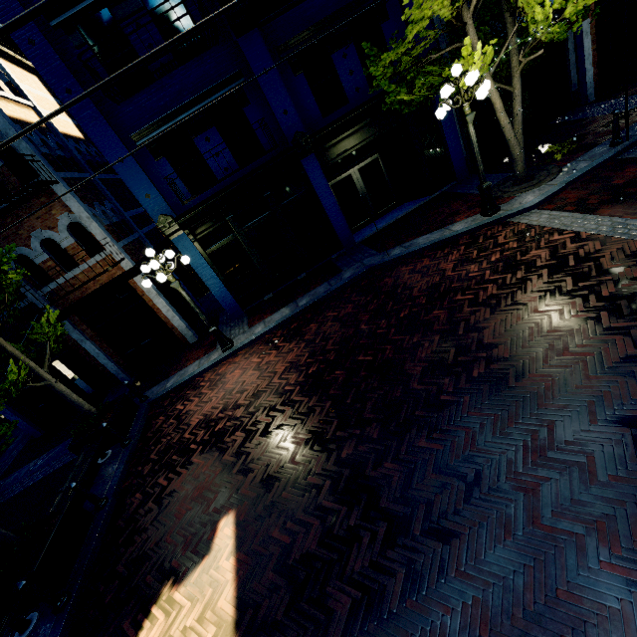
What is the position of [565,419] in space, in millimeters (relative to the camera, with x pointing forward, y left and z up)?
(3979, -3090, -1262)

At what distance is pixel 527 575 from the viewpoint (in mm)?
3062

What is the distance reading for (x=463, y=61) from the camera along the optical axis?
24.2 ft

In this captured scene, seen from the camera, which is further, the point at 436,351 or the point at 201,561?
the point at 436,351

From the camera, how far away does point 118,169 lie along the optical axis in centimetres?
948

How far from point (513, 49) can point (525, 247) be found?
5.24 meters

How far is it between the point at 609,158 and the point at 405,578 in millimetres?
10677

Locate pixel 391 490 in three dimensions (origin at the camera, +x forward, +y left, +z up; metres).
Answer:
(4.32, -0.99, -2.33)

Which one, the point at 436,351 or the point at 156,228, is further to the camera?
the point at 156,228

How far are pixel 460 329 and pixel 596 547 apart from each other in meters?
3.66

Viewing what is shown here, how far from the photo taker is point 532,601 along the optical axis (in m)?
2.91

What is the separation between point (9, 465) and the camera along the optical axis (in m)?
11.5

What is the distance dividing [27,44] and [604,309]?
45.7ft

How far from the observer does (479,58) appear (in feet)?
25.4

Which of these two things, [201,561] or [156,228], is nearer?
[201,561]

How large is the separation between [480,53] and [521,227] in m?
3.96

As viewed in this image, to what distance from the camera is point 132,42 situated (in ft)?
28.4

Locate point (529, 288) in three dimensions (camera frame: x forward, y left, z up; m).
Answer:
(6.09, -4.02, 0.58)

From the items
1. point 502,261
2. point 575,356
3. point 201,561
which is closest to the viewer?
point 575,356

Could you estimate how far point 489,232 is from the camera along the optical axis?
8.41 metres

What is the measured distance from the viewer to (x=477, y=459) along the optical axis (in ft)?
13.5

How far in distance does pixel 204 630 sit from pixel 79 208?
11.0 meters

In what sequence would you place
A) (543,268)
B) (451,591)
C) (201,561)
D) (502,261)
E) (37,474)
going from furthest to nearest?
(37,474)
(502,261)
(543,268)
(201,561)
(451,591)
